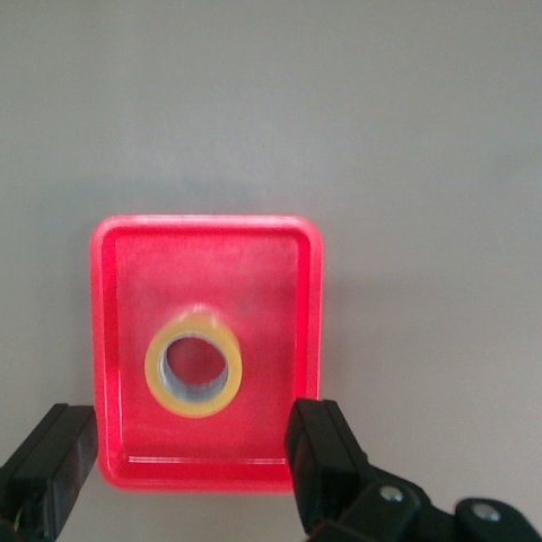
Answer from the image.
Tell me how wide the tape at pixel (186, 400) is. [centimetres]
10.9 centimetres
